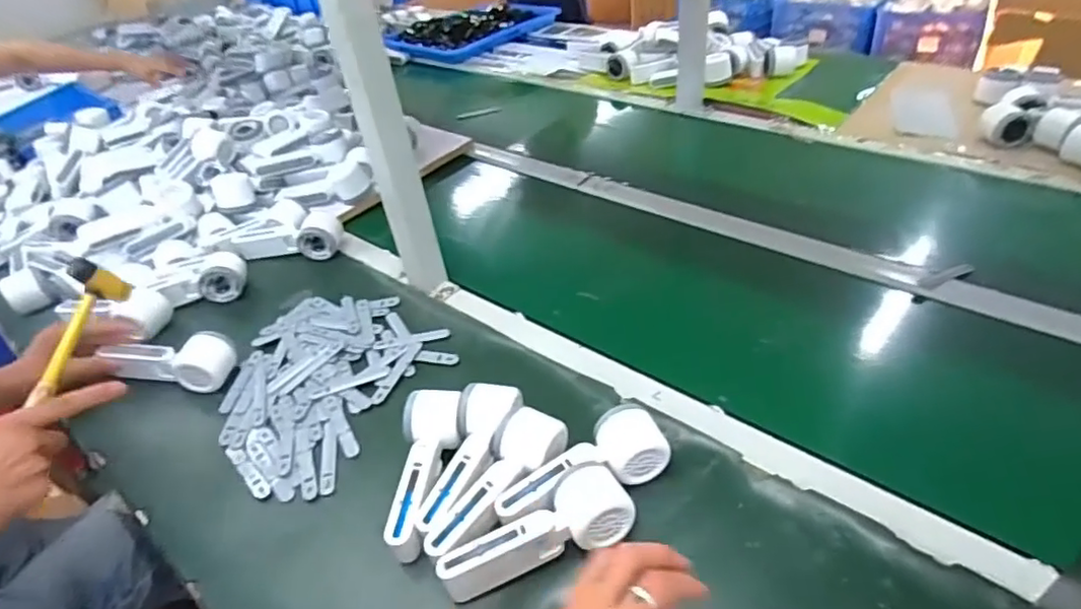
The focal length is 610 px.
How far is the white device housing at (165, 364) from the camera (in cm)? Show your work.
Endpoints: (118, 376), (238, 357)
True size ≈ 14.6 cm
Apparent size = √((238 - 118)² + (376 - 357)²) = 121 px
Depth = focal length · true size / apparent size = 610 · 14.6 / 121 = 73.6 cm
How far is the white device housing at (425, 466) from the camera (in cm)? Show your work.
Endpoints: (437, 390), (410, 563)
True size ≈ 16.6 cm
Apparent size = √((437 - 410)² + (563 - 390)²) = 175 px
Depth = focal length · true size / apparent size = 610 · 16.6 / 175 = 57.9 cm
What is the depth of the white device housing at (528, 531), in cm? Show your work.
Endpoints: (452, 599), (623, 487)
True size ≈ 17.5 cm
Apparent size = √((623 - 452)² + (599 - 487)²) = 204 px
Depth = focal length · true size / apparent size = 610 · 17.5 / 204 = 52.3 cm
